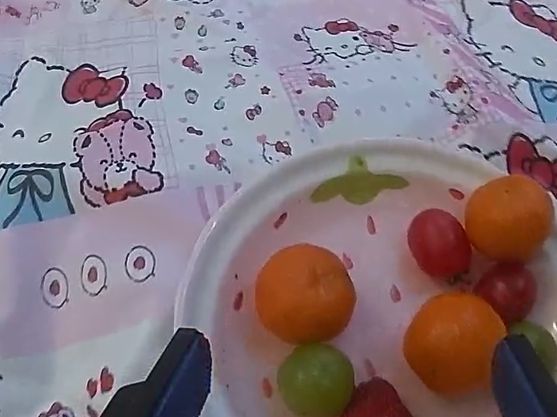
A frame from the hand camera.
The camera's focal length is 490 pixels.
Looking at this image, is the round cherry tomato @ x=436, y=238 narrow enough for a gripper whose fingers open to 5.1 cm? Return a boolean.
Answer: True
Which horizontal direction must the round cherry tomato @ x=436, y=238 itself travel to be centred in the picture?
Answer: Left
